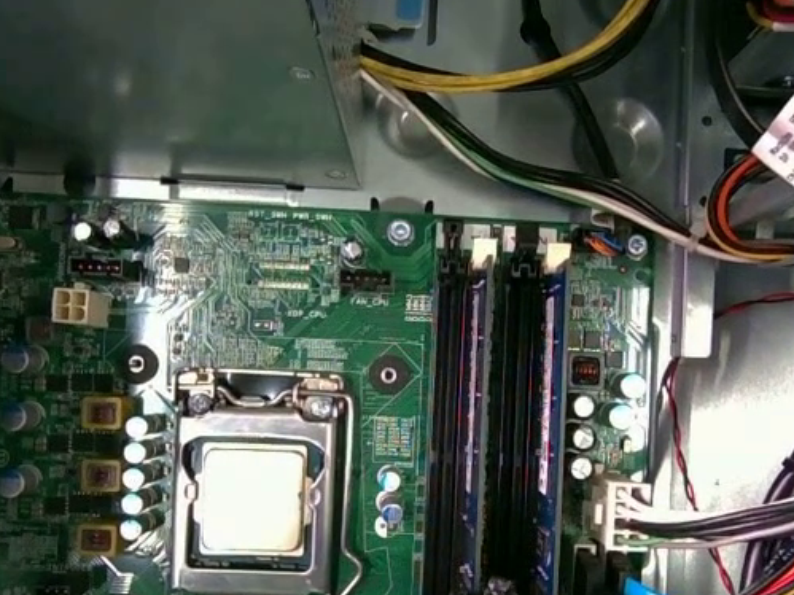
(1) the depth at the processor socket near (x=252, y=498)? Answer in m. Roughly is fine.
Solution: Roughly 0.18 metres.
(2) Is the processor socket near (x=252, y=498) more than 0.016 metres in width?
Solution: Yep.
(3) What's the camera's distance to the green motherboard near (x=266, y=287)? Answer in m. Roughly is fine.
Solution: Roughly 0.19 metres.
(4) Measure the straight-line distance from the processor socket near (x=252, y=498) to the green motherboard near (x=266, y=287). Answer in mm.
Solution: Roughly 63 millimetres.
